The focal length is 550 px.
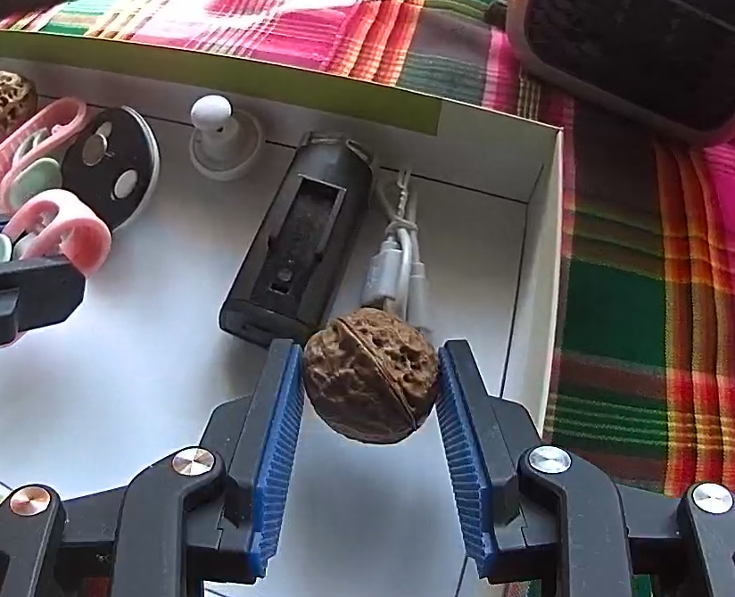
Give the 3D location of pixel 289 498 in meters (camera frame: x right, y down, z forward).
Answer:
(-0.019, 0.050, 0.130)

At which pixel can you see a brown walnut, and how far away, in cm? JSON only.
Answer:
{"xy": [372, 385], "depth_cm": 10.9}

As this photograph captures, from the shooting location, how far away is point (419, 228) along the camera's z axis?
17.2 centimetres

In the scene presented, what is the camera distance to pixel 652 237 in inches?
7.06

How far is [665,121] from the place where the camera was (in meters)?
0.19

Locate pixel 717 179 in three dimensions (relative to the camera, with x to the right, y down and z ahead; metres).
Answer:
(0.150, -0.045, 0.197)

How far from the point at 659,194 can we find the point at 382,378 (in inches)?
5.80

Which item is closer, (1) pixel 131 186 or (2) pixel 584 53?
(1) pixel 131 186

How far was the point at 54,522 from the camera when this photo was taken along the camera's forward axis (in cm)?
6.6

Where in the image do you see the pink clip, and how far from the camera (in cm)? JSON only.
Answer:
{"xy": [58, 237], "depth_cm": 12.4}

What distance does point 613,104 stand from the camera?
198 millimetres

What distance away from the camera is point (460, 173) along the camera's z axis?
0.573 ft

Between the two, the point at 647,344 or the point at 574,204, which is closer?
the point at 647,344

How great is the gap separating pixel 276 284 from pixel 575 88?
0.497 feet

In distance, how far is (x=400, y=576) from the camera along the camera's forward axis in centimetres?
12.1

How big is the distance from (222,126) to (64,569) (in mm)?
136

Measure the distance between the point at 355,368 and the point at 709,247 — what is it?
0.15 m

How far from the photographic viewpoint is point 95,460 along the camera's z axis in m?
0.13
